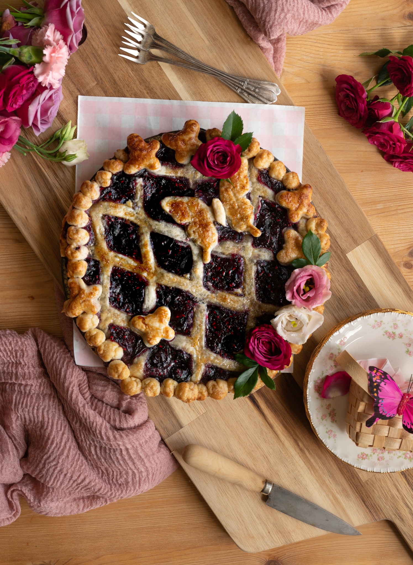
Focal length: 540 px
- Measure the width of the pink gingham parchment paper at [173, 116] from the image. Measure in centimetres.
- 22.5 centimetres
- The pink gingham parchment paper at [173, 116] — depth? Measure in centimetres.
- 52.0 centimetres
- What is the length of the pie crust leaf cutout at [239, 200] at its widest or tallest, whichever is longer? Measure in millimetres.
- 65 millimetres
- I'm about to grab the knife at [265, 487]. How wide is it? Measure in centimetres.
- 2.2 centimetres
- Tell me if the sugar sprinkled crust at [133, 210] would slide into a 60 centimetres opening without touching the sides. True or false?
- true
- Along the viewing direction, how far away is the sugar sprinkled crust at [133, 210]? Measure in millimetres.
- 482 millimetres
